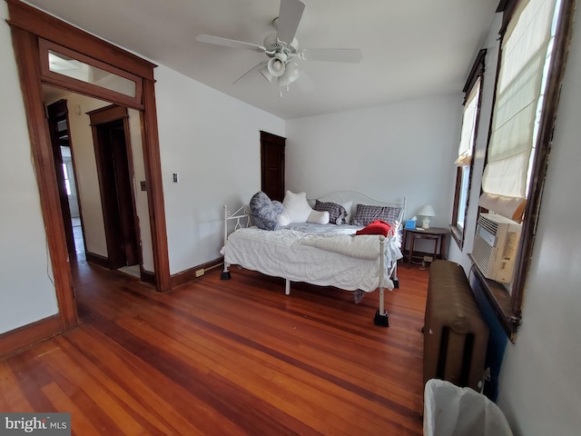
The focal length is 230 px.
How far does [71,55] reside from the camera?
1834 millimetres

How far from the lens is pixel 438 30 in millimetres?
1828

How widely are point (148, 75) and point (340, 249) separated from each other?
8.41 ft

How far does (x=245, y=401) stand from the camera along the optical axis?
1.32 meters

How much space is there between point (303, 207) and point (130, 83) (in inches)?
100

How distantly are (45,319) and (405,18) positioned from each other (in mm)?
3602

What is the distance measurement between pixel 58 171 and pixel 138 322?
320 cm

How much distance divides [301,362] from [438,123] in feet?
11.7

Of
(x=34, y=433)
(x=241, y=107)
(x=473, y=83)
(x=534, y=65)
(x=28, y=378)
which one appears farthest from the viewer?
(x=241, y=107)

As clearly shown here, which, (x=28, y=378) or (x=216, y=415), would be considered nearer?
(x=216, y=415)

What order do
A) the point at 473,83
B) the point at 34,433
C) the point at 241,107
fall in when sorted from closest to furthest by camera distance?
the point at 34,433, the point at 473,83, the point at 241,107

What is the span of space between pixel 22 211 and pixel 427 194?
174 inches

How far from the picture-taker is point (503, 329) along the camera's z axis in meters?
1.07

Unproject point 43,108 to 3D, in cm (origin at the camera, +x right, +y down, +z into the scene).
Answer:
(-185, -82, 173)

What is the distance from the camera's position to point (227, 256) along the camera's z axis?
287 cm

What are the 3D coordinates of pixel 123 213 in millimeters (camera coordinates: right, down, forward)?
(-2337, -57, 3232)

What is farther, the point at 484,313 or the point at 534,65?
the point at 484,313

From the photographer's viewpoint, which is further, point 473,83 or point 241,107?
point 241,107

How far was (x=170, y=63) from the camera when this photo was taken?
241cm

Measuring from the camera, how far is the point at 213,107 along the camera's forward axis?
3.07 metres

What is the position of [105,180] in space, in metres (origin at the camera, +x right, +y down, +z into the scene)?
(-2.49, -0.51, 3.11)

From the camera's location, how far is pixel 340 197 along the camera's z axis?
415cm

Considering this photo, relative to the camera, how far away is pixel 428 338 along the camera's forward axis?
1.18 metres
